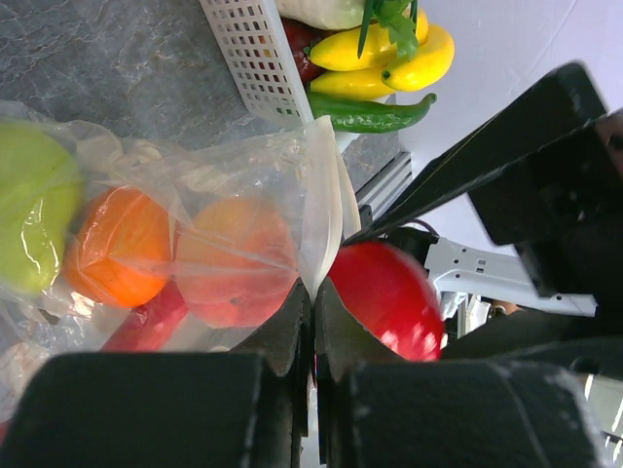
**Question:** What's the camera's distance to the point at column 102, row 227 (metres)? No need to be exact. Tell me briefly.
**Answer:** About 0.21 m from the camera.

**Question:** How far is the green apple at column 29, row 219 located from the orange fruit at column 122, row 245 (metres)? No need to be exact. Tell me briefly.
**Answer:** Around 0.05 m, point to point.

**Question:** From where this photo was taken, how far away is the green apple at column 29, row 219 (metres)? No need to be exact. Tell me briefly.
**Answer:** The depth is 0.21 m.

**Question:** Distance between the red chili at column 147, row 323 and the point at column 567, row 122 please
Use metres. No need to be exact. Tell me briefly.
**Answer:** Somewhere around 0.24 m.

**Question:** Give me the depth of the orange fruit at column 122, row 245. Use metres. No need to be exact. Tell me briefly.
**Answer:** The orange fruit at column 122, row 245 sits about 0.22 m away.

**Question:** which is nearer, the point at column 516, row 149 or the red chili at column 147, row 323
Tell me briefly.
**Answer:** I'd say the point at column 516, row 149.

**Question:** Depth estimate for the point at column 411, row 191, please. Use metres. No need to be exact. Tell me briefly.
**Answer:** 0.19 m from the camera.

